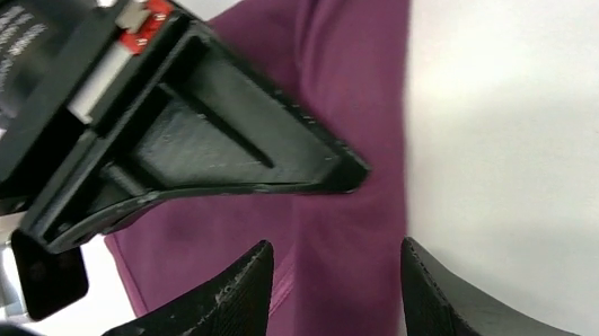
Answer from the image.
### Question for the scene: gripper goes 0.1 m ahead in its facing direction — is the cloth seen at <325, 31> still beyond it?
no

